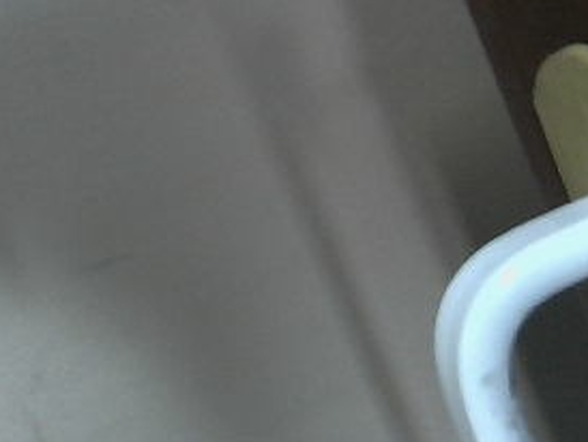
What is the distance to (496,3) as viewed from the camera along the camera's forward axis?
0.713 ft

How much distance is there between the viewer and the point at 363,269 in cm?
30.0

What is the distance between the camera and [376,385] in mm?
306

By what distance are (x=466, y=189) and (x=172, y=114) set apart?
0.297ft

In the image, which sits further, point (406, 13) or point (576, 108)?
point (406, 13)

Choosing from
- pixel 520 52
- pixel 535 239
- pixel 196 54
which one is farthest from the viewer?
pixel 196 54

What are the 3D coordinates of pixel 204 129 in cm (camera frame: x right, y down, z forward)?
(-2.6, -2.6, 28.7)

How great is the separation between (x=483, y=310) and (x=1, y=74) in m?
0.161

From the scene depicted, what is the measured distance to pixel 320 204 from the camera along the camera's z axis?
0.296m

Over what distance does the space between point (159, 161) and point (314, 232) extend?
5.0 cm

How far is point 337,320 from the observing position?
301mm

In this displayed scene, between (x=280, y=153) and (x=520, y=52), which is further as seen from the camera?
(x=280, y=153)

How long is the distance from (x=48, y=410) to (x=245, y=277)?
0.226 feet

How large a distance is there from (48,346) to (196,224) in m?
0.055

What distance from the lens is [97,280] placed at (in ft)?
0.939

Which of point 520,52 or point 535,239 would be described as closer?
point 535,239

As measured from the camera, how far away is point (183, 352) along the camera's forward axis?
29.4 centimetres

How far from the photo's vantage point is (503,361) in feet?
0.579

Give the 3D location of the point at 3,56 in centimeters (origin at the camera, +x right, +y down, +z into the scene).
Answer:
(-8.1, -4.6, 27.4)

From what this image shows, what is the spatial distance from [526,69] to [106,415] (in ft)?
0.516

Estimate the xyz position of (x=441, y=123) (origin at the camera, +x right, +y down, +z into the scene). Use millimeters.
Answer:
(43, -29, 300)

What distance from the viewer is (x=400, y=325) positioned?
30.5 centimetres

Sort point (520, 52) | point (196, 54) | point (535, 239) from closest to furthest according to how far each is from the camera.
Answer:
point (535, 239)
point (520, 52)
point (196, 54)
